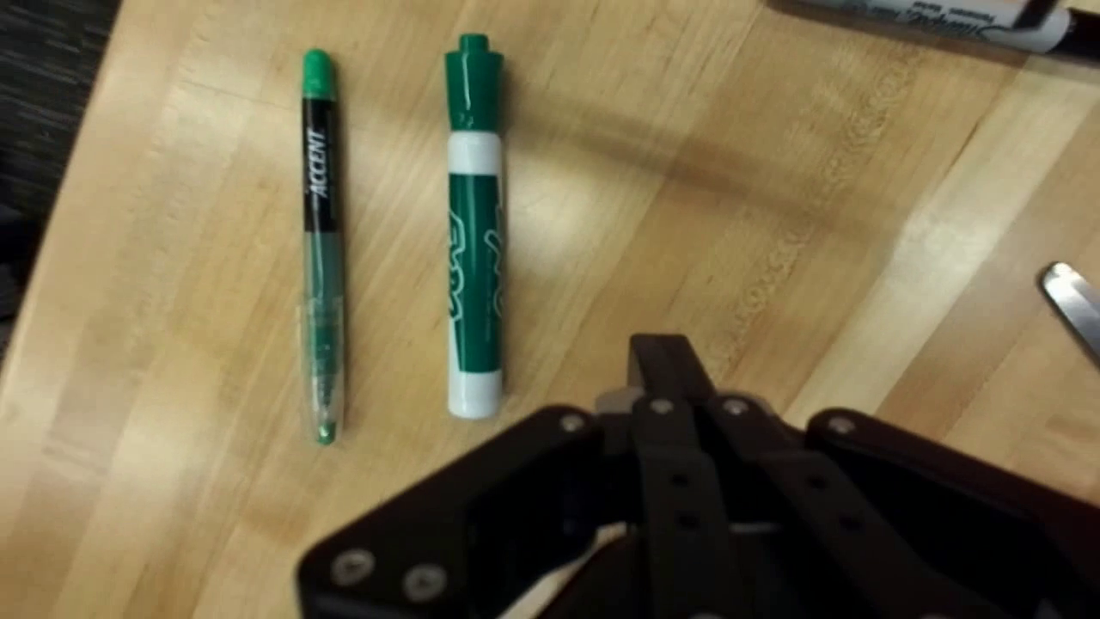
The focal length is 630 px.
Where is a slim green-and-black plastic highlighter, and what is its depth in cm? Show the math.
Position in the image: (323, 249)
Edge pixels: (322, 51), (324, 444)
Span in the image = √((324 − 322)² + (444 − 51)²) = 393 px
True span ≈ 13.5 cm
Distance from the camera = focal length × true span ÷ span in the image = 630 × 13.5 ÷ 393 = 21.6 cm
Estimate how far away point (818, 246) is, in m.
0.211
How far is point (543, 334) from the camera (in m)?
0.225
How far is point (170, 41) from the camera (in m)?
0.213
